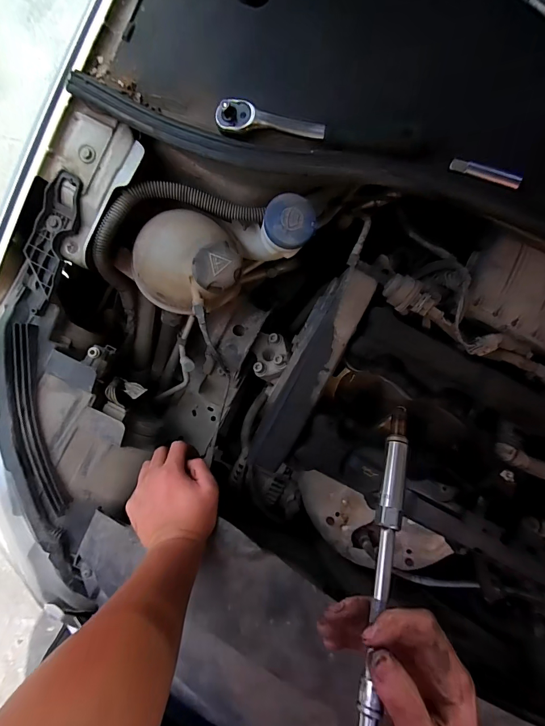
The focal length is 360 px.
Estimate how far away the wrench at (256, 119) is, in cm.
35.1
